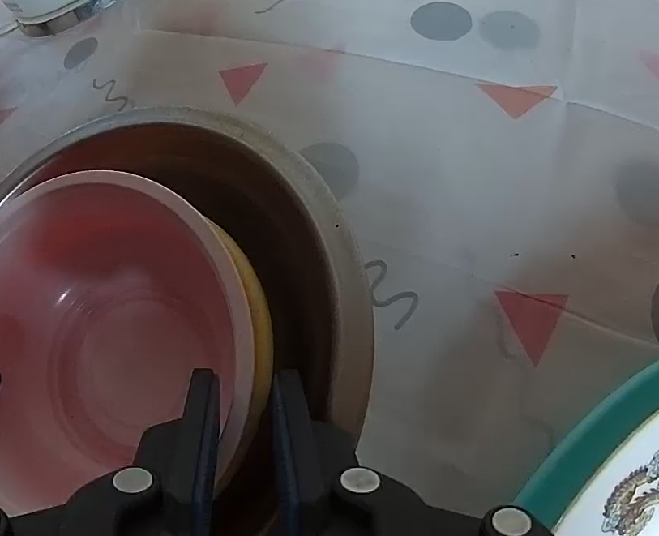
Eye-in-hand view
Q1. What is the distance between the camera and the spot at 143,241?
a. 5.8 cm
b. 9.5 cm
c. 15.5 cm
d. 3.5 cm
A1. c.

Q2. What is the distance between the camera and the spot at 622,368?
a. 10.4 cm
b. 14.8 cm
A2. b.

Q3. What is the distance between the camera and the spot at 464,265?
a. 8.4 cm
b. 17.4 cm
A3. b.

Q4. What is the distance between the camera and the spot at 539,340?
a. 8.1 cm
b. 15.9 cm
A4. b.

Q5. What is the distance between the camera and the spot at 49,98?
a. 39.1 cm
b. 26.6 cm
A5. b.

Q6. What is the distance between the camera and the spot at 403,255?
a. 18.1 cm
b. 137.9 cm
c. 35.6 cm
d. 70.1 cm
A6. a.

